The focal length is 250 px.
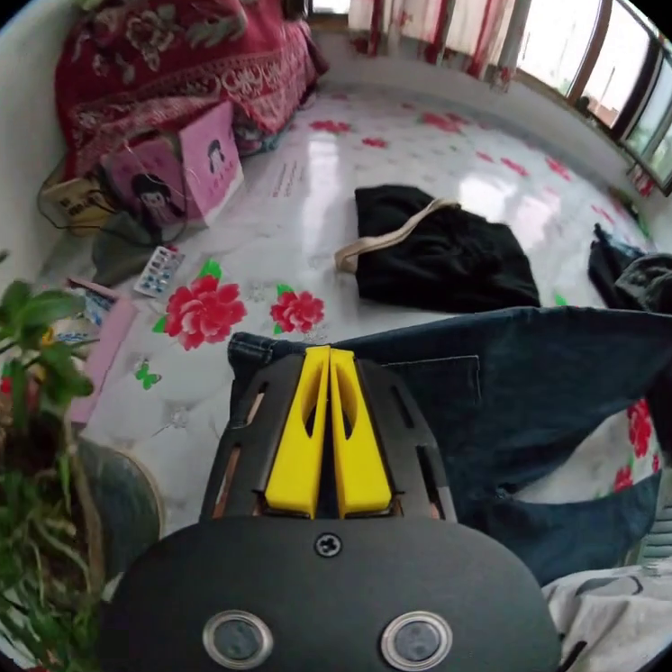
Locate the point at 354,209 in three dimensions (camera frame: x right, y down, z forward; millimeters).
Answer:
(34, -235, 439)

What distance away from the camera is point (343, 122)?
0.629m

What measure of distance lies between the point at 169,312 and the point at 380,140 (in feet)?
2.244

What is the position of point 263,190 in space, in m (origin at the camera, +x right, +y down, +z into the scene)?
(-0.144, -0.294, 0.453)

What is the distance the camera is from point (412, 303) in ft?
1.151

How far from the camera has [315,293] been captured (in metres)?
0.355

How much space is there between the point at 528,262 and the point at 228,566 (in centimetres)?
54.7

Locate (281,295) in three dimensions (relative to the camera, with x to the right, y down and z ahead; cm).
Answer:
(-7.7, -5.7, 35.0)

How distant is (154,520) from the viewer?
189mm

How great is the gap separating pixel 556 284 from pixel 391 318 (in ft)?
1.381

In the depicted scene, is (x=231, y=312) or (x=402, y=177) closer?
(x=231, y=312)

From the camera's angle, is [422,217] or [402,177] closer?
[422,217]

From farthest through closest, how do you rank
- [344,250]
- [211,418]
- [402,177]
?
[402,177]
[344,250]
[211,418]

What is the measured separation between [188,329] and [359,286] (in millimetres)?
243

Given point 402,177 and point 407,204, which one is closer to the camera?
point 407,204

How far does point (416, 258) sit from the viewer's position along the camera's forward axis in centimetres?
34.2

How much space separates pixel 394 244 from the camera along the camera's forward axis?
34.5 centimetres

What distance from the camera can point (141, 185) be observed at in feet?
1.009

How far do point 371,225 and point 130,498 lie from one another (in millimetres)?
454

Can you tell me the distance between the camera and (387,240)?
0.342 metres

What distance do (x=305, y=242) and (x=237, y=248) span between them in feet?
0.369

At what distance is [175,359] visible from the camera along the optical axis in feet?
0.984

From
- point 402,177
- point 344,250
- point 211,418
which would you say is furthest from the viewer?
point 402,177
